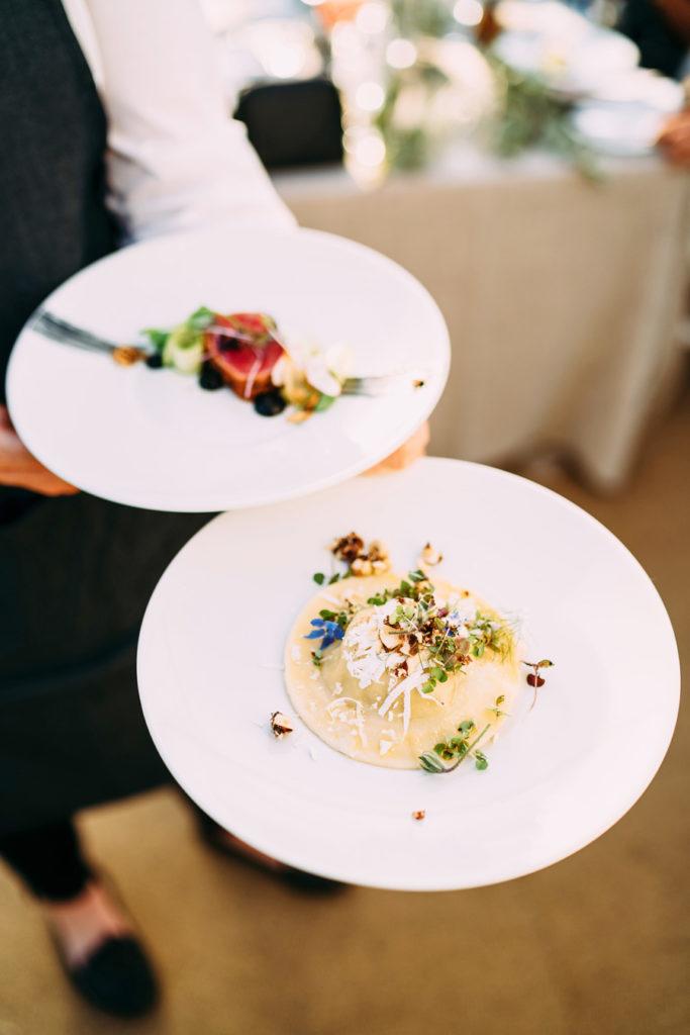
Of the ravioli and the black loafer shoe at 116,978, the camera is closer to the ravioli.
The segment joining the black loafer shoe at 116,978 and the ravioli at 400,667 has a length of 23.6in.
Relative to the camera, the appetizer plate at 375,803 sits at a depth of 20.8in.
